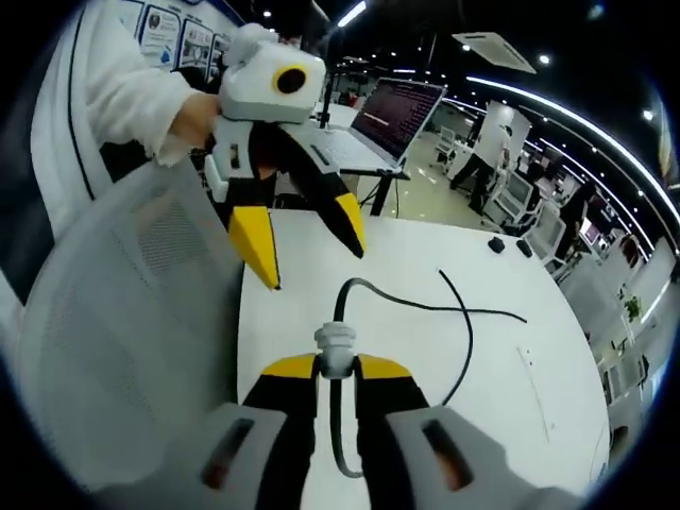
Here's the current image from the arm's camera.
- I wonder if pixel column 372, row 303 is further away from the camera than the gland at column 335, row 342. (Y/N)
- Y
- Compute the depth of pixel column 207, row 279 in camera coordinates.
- Approximately 29.0 cm.
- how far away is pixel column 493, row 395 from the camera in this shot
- 27.9 cm or so.
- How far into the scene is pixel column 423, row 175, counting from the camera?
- That's 357.5 cm.
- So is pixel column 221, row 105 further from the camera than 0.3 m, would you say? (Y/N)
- N
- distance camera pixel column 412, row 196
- Around 277.9 cm.
